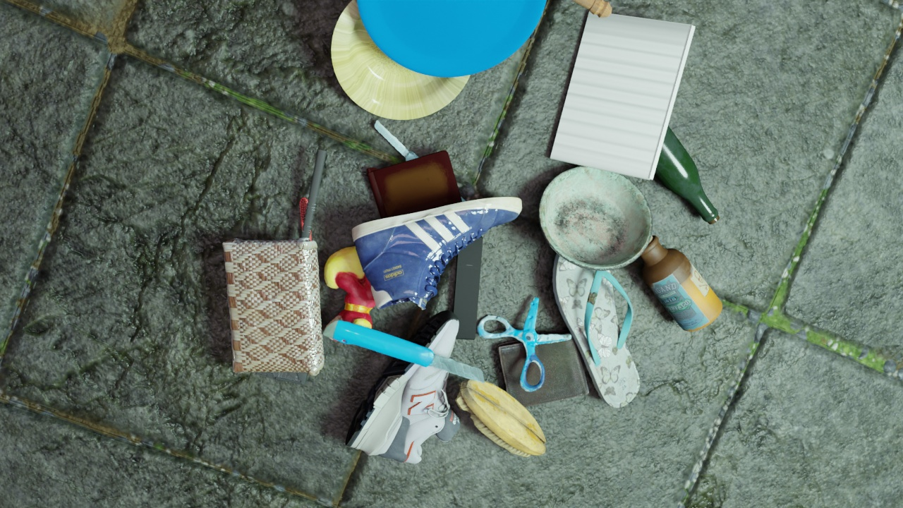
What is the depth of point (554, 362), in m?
0.930
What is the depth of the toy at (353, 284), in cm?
89.1
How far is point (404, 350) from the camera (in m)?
0.832
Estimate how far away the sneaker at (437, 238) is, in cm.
85.4
